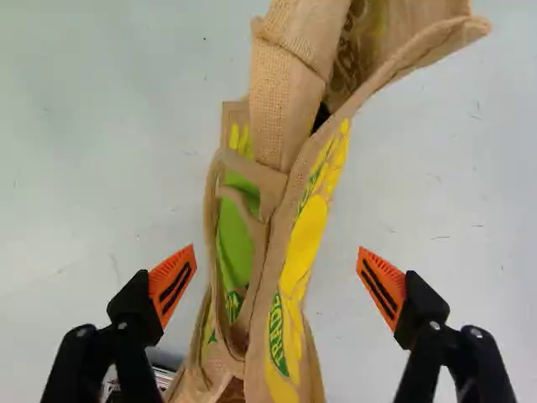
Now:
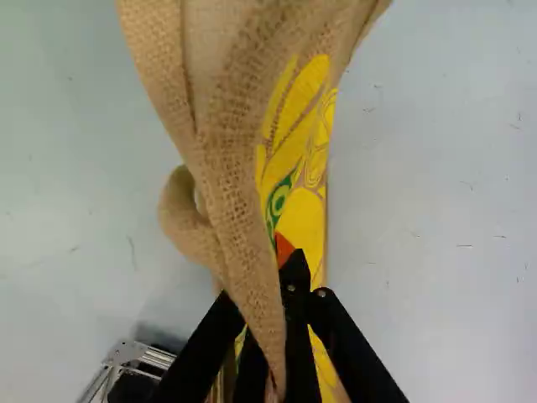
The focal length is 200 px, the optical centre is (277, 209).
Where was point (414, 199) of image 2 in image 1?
[383, 196]
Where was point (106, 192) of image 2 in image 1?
[86, 212]
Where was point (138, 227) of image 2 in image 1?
[119, 244]
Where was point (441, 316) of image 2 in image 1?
hidden
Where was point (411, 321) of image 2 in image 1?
hidden
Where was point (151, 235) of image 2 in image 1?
[132, 250]
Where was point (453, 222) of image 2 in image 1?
[426, 215]
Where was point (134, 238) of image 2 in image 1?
[116, 254]
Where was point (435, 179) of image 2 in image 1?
[401, 175]
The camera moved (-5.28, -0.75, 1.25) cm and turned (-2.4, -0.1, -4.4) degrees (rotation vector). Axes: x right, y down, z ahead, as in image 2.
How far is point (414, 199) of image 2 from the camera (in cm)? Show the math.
In image 1: (383, 196)
Lens distortion: small
Without the rotation = (383, 196) rotated by (2.4, 0.1, 4.4) degrees = (385, 196)
Shift in x = 385 - 414 = -29 px
Pixels from centre = 385 - 277 = 108 px
Depth = (focal length * move right - pixels from centre * move ahead) / shift = (200 * (-5.28) - 108 * 1.25) / (-29) = (-1056 - 135) / (-29) = -1191 / (-29) = 41.1 cm
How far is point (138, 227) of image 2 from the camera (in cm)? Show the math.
In image 1: (119, 244)
Lens distortion: small
Without the rotation = (119, 244) rotated by (2.4, 0.1, 4.4) degrees = (118, 223)
Shift in x = 118 - 138 = -20 px
Pixels from centre = 118 - 277 = -159 px
Depth = (focal length * move right - pixels from centre * move ahead) / shift = (200 * (-5.28) - (-159) * 1.25) / (-20) = (-1056 - (-198.75)) / (-20) = -857.25 / (-20) = 42.9 cm
